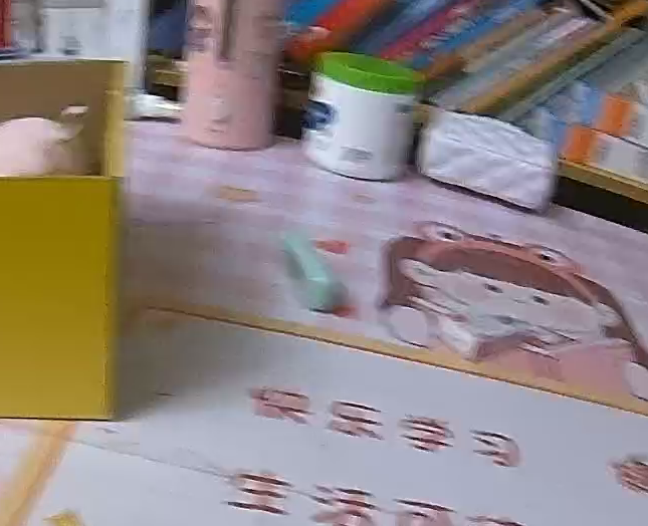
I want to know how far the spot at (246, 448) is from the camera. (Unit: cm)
Roughly 33.1 centimetres
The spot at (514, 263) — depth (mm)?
Roughly 590 millimetres
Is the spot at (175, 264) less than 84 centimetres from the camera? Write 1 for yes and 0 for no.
1
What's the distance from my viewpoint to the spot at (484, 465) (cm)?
Roughly 35.5 centimetres
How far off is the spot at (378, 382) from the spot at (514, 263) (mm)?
Roughly 238 millimetres
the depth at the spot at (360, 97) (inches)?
Roughly 25.5 inches
